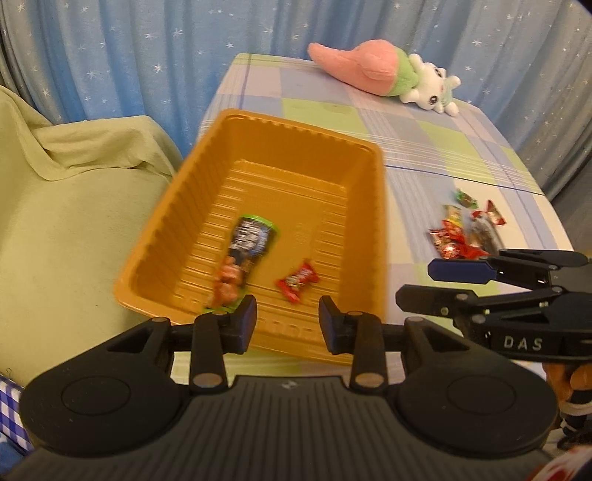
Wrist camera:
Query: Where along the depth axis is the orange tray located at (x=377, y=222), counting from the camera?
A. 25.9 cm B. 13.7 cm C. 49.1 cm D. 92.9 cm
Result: A
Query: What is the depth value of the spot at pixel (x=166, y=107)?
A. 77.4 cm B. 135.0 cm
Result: A
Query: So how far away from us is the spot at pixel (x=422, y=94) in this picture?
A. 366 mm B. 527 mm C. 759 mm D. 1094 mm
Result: B
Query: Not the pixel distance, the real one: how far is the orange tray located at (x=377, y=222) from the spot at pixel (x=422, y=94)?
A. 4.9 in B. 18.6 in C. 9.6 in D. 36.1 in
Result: B
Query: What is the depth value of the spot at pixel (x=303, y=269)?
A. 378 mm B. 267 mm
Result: B
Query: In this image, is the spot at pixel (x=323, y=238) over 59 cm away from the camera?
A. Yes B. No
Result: B
